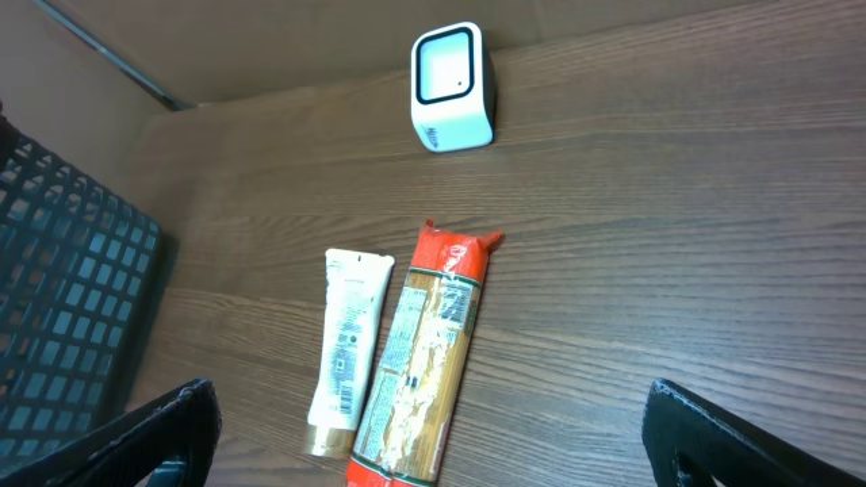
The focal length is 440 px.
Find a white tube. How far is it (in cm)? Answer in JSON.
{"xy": [359, 271], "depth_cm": 46.8}
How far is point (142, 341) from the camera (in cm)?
63.2
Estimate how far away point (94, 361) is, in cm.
55.6
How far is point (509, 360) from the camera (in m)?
0.402
